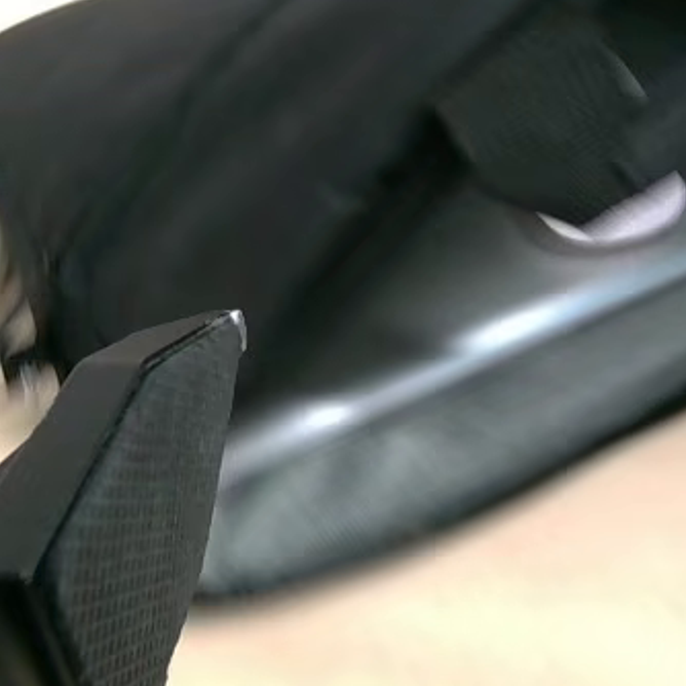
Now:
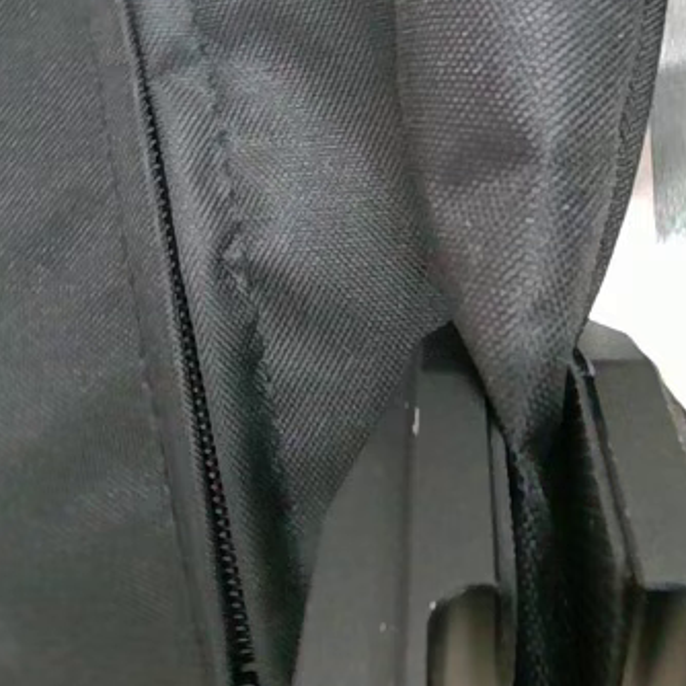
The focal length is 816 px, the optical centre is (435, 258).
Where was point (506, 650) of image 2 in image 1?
on the gripper
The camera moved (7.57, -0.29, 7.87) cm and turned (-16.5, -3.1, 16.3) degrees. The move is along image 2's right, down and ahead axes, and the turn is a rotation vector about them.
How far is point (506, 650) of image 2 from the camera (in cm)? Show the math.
In image 1: it moves with the camera, so can't triangulate
Estimated depth ≈ 6.2 cm
